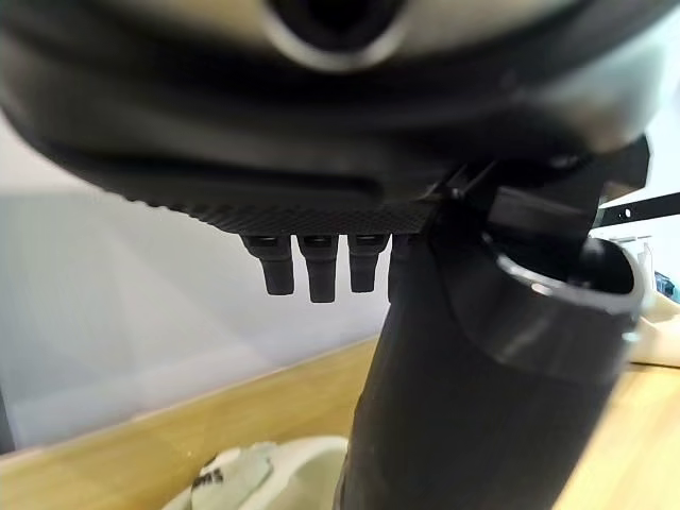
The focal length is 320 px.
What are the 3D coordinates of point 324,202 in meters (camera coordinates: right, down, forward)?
(-0.006, -0.013, 0.061)

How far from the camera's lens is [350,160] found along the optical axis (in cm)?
5.3

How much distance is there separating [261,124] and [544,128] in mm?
44

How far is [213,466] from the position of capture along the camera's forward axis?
209 mm

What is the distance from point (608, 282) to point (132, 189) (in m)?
0.090

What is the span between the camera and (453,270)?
6.0 cm

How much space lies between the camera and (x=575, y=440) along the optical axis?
62 mm

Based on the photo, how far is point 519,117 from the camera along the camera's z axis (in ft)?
0.163

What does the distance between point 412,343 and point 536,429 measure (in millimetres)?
27

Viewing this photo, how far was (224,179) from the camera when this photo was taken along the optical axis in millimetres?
54

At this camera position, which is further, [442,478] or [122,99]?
[442,478]

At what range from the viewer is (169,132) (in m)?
0.048

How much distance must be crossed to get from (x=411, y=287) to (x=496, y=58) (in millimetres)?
41

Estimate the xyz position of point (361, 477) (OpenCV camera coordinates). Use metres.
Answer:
(0.002, 0.054, 0.083)

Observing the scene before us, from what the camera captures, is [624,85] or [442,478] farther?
[442,478]

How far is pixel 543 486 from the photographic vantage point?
0.066 metres

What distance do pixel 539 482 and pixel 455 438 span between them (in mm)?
20

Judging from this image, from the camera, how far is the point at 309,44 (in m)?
0.043

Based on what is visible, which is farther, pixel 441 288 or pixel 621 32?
pixel 441 288

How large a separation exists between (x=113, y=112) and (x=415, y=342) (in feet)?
0.212

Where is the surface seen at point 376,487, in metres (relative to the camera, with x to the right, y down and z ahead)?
(0.005, 0.053, 0.078)
